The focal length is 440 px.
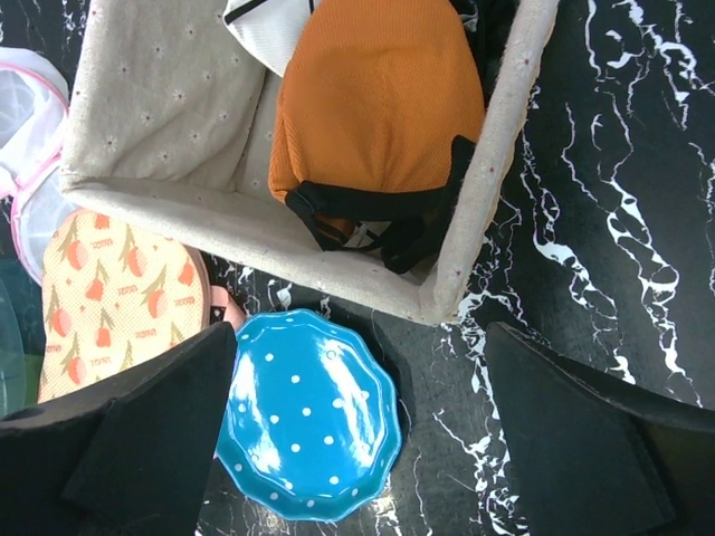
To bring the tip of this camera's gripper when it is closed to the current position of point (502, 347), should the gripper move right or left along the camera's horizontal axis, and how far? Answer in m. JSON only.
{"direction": "right", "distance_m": 0.043}

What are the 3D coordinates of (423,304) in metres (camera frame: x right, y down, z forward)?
(0.029, 0.015, 0.203)

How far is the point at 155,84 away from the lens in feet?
0.970

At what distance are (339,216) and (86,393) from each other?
0.576ft

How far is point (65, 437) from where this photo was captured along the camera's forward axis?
64 millimetres

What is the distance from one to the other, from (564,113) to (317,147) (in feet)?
0.715

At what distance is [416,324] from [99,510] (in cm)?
32.5

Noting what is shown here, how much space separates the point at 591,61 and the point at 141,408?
38.3 centimetres

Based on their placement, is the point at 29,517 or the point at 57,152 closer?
the point at 29,517

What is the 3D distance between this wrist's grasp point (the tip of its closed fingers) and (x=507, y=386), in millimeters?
52

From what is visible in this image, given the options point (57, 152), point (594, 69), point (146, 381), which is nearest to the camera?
point (146, 381)

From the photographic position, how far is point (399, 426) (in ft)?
1.207

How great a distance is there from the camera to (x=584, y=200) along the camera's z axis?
1.115 feet

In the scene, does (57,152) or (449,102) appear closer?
(449,102)

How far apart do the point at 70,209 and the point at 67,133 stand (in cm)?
27.3

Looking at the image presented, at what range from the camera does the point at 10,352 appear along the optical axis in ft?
1.439

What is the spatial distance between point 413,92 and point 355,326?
0.217 metres

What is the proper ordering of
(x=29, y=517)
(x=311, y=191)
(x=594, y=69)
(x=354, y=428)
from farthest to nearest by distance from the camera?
(x=354, y=428)
(x=594, y=69)
(x=311, y=191)
(x=29, y=517)

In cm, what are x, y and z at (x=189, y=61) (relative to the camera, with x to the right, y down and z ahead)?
(-12.6, -15.4, 31.6)

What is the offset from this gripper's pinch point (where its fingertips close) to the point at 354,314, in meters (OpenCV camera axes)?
(-0.005, 0.019, 0.253)

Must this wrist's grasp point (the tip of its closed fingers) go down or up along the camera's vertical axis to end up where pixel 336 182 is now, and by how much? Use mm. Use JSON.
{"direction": "up", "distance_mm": 70}

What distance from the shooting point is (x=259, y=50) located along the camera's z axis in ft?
0.986

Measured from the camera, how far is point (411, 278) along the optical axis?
0.749 ft

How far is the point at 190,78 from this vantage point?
0.321m

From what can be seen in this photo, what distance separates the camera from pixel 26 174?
46.8cm

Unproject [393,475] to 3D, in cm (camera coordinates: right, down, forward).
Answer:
(2.9, 18.4, 39.6)
